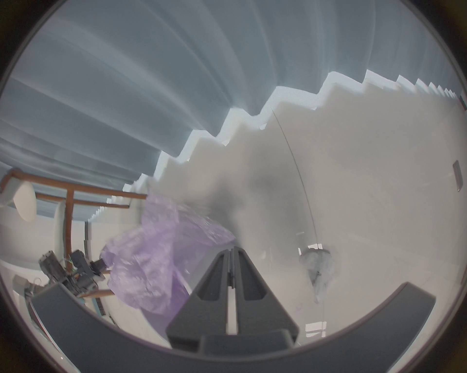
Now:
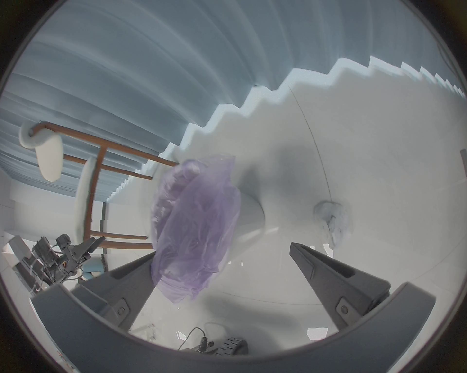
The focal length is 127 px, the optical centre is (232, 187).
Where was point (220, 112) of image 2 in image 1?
[195, 139]
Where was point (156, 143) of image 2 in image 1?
[128, 173]
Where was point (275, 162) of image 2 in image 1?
[258, 207]
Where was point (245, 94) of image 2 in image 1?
[220, 120]
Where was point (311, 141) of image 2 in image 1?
[298, 182]
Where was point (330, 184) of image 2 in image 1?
[318, 233]
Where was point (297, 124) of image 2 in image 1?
[282, 160]
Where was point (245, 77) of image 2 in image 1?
[219, 101]
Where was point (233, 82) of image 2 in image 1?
[206, 109]
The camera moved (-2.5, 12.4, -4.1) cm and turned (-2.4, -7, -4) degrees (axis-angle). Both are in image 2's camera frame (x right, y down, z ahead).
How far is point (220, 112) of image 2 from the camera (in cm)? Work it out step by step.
Match in image 1: (195, 139)
Lens distortion: too large to triangulate
Estimated depth ≈ 54.1 cm
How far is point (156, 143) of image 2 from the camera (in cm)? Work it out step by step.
Match in image 1: (128, 173)
Lens distortion: too large to triangulate
Estimated depth ≈ 68.2 cm
